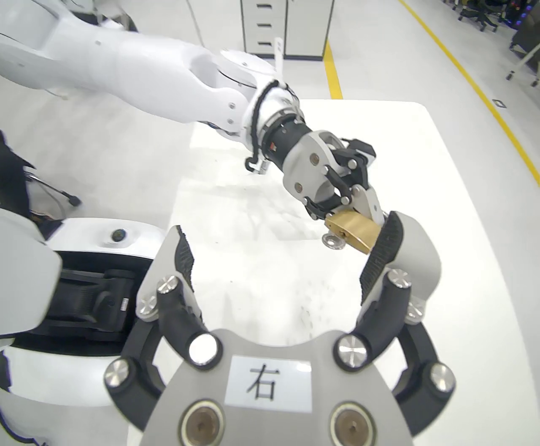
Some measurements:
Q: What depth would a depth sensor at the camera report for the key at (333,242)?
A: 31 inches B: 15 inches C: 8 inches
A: C: 8 inches
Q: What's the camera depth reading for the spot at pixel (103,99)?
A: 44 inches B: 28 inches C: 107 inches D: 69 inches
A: D: 69 inches
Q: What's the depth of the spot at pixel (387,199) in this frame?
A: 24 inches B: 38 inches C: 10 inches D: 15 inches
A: D: 15 inches
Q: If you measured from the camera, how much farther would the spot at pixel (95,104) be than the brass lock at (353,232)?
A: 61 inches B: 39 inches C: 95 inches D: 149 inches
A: A: 61 inches
